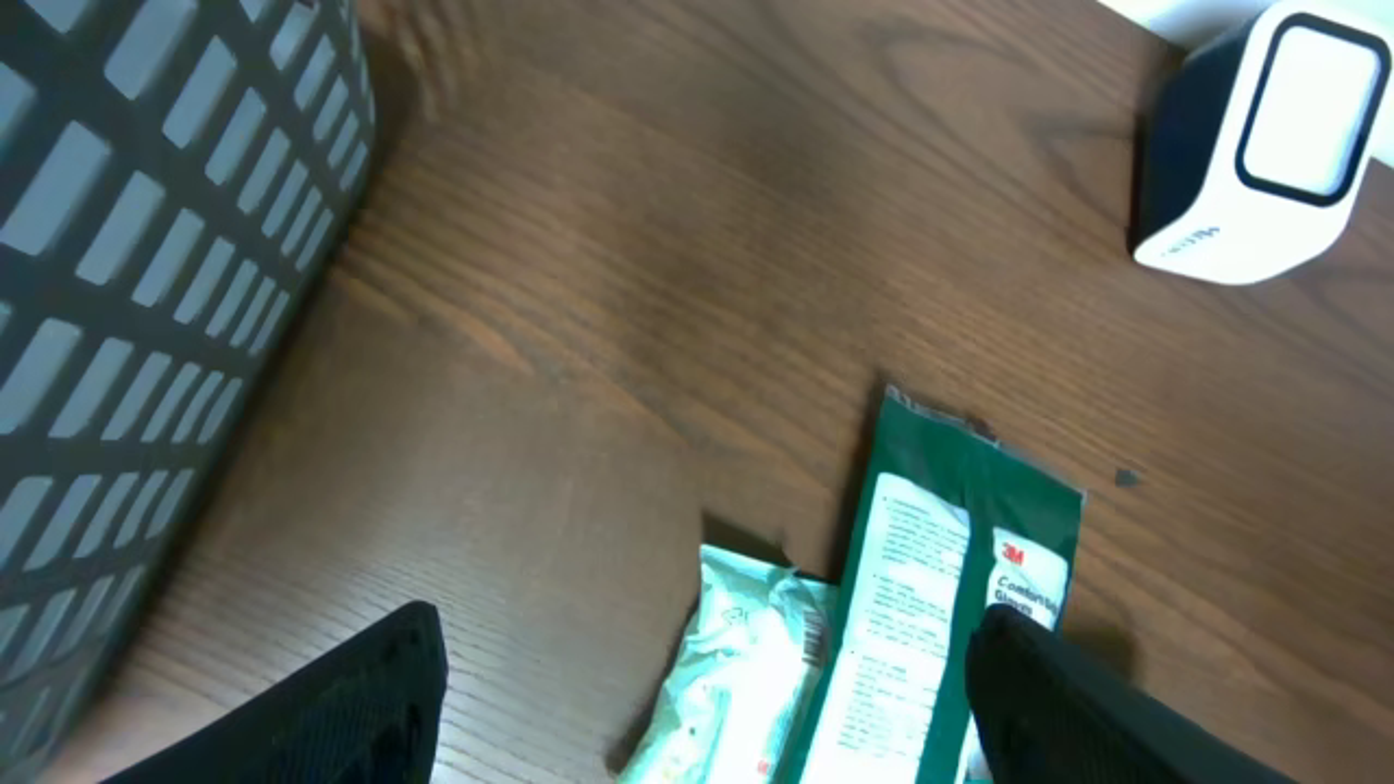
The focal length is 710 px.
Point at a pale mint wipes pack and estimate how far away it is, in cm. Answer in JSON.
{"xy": [748, 667], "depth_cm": 29.7}
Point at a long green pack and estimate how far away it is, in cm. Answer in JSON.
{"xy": [965, 534], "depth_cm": 31.9}
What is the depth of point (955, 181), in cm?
39.0
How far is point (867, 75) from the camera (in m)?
0.389
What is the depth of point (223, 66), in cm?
16.2
